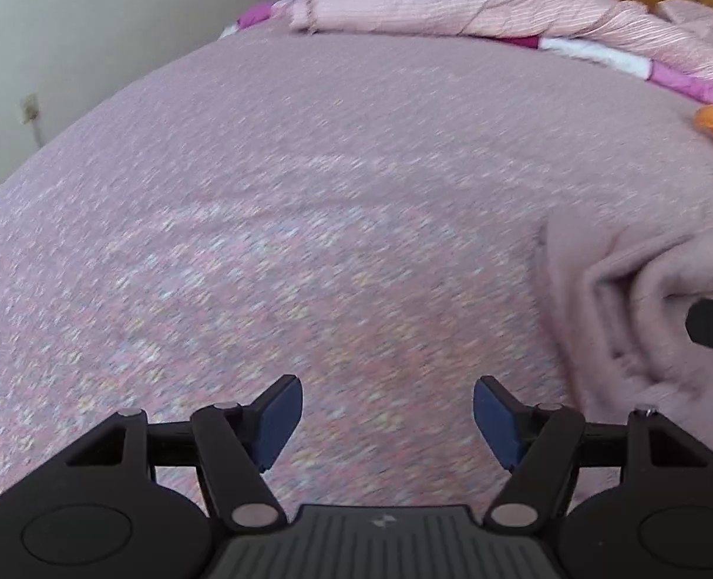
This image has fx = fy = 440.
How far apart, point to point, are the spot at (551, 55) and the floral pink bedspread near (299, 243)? 87.8 cm
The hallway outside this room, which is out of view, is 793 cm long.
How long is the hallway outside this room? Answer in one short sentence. The hallway is 793 cm long.
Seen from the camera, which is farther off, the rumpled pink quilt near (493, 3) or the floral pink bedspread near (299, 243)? the rumpled pink quilt
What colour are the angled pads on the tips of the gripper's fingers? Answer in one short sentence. The pads are dark blue.
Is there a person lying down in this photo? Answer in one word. No
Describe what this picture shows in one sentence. A black gripper with two fingers is held over a bed with a pinkish, flower-patterned cover, with a crumpled pink cloth on the right and rolled-up striped bedding at the far edge.
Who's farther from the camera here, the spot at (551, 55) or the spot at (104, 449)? the spot at (551, 55)
